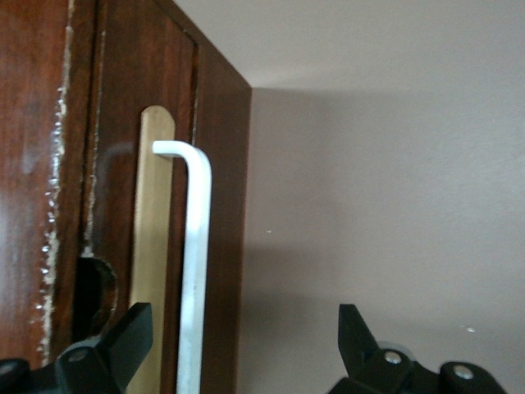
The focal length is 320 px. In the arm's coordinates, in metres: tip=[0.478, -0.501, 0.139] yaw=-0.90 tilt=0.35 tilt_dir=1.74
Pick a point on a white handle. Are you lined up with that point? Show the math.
White handle: pixel (199, 168)
Spot straight below the gripper: (302, 275)
Gap right in the picture: about -0.026 m
Gap up in the picture: about 0.081 m
Picture right, in the arm's axes = (cos(yaw), sin(yaw)) = (cos(-0.90), sin(-0.90)) = (0.622, -0.783)
Picture up, in the arm's axes = (-sin(yaw), cos(yaw)) = (0.783, 0.622)
Move = gap right * picture right + gap up * picture up = -0.026 * (0.622, -0.783) + 0.081 * (0.783, 0.622) = (0.047, 0.071) m
New position = tip + move = (0.478, -0.501) + (0.047, 0.071) = (0.525, -0.430) m
Length of the move = sqrt(0.047^2 + 0.071^2) = 0.085 m
Lined up (within 0.02 m)? 0.085 >= 0.02, so no
